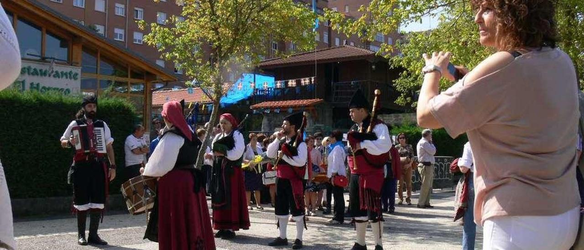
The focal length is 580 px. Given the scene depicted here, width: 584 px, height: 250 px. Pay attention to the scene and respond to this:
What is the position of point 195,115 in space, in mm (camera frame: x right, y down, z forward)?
(-2918, -283, 17656)

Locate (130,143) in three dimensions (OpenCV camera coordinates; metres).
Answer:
(-3.44, 0.39, 12.42)

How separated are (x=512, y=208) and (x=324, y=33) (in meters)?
66.0

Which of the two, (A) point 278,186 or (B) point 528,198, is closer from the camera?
(B) point 528,198

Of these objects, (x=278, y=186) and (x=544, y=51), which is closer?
(x=544, y=51)

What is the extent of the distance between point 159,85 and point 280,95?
15.0m

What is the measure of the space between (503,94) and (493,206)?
44 cm

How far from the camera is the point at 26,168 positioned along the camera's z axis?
11.2m

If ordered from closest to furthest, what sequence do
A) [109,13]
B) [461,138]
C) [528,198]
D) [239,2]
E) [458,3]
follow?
[528,198], [239,2], [458,3], [461,138], [109,13]

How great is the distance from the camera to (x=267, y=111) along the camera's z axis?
109 feet

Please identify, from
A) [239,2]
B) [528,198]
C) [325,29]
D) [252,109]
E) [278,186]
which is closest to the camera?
[528,198]

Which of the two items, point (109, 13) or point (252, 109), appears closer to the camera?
point (252, 109)

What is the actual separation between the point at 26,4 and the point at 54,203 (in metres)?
6.42

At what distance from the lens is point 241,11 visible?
1119 centimetres

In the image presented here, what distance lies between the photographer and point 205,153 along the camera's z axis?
11.5m

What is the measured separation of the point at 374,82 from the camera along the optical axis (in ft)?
104

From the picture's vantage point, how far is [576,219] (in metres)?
2.35

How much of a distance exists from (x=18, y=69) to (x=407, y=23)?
1271cm

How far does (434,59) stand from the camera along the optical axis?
2604 millimetres

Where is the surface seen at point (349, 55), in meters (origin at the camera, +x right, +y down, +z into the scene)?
(3.14, -3.76, 31.73)

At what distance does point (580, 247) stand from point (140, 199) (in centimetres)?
554

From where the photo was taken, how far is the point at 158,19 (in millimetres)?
53156

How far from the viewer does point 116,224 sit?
10.2 meters
